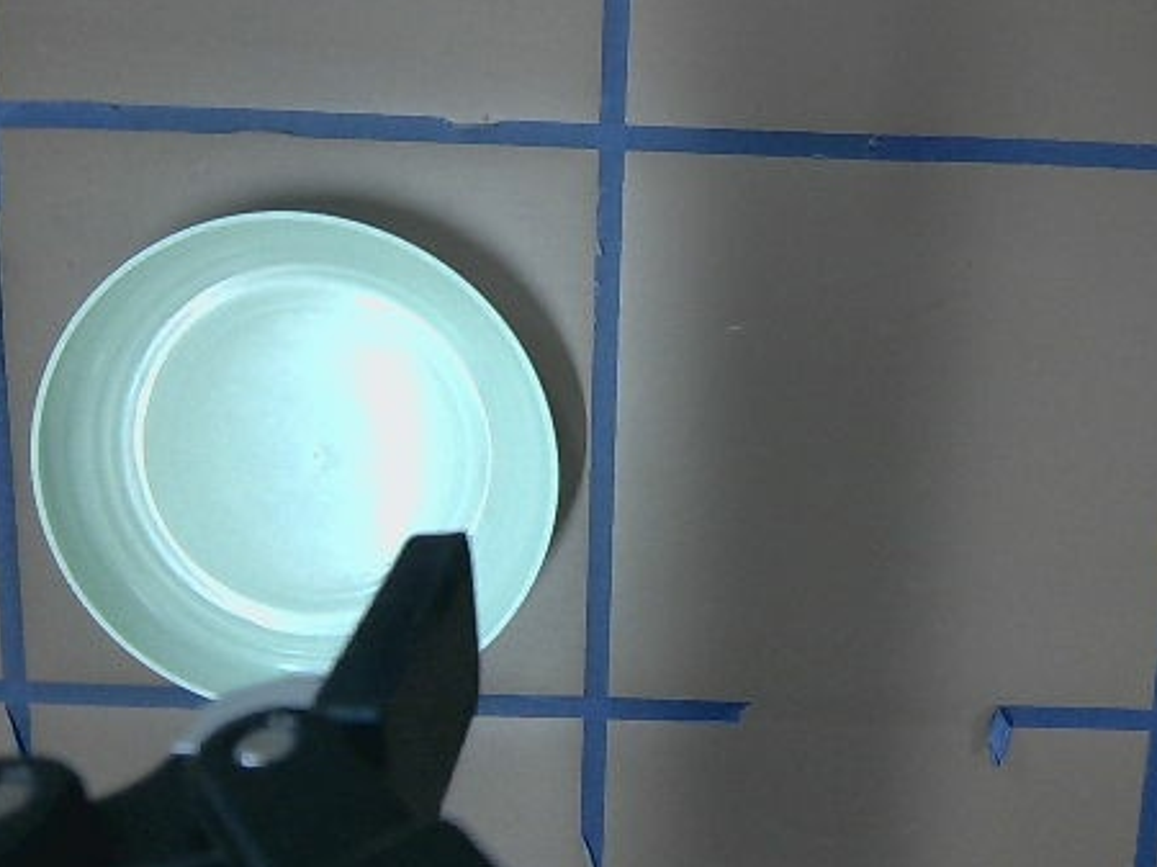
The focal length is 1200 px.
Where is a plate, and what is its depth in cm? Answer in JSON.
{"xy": [281, 394], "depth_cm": 46.6}
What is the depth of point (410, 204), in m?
0.461
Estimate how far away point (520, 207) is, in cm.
46.2
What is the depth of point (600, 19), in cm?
45.0
